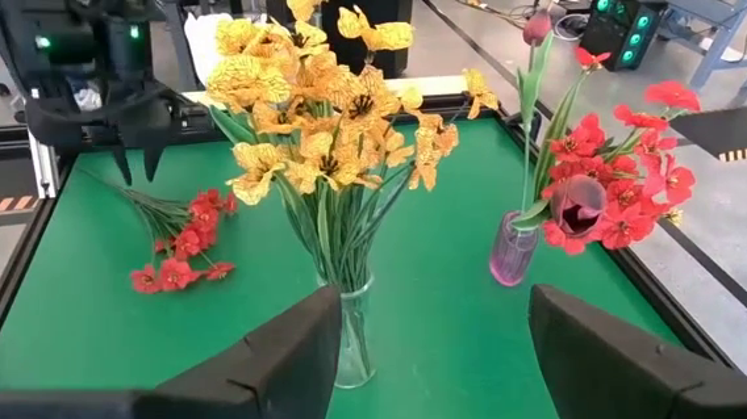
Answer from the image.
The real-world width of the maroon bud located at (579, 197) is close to 3.6 cm.
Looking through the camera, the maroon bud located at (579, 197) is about 26.0 cm away.
